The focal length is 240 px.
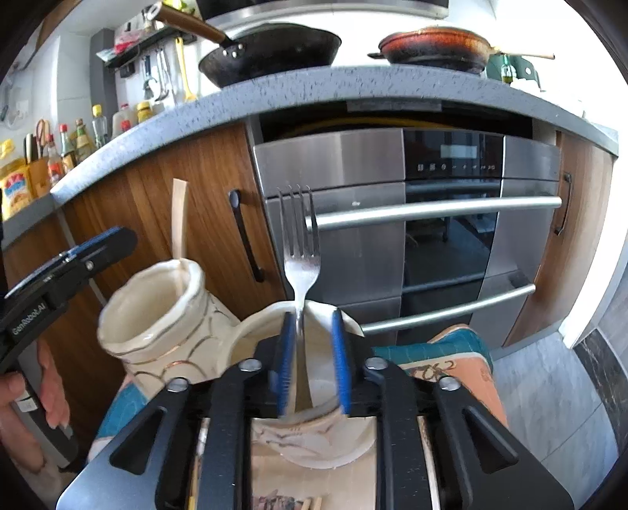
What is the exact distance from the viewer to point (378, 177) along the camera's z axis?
0.31 meters

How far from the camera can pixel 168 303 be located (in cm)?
15.1

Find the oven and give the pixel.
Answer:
(432, 220)

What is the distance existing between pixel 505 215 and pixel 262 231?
1.395ft

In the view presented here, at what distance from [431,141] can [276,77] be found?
21.9 centimetres

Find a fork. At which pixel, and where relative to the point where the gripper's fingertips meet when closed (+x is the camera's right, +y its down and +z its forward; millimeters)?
(300, 243), offset (-10, -46, 27)

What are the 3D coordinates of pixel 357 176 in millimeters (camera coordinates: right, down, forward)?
(58, -111, 309)

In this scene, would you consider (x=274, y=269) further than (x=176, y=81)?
No

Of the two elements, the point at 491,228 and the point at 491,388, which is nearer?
the point at 491,388

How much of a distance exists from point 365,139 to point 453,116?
23.3 centimetres

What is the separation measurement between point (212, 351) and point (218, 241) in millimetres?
264

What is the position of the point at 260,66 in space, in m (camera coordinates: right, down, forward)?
(-0.113, -0.401, 0.376)

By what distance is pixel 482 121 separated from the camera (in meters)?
0.32

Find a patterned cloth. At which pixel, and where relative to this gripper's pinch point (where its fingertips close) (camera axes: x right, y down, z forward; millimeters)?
[451,353], offset (143, 62, 80)

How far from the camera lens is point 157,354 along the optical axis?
0.10 meters

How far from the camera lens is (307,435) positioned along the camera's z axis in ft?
0.31

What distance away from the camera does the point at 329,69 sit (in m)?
0.21

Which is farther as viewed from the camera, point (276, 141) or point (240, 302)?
point (240, 302)

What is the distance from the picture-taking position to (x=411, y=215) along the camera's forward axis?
0.954 ft

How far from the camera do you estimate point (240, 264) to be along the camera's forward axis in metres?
0.38
